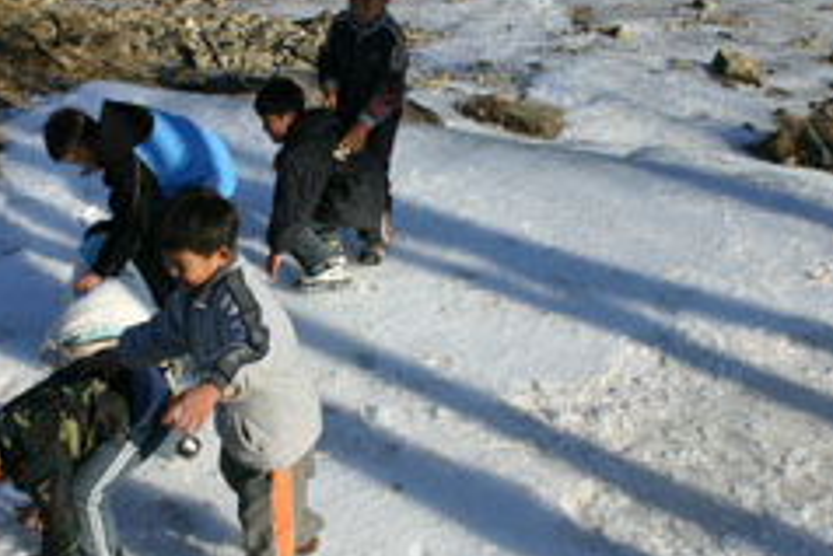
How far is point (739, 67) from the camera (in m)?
7.500
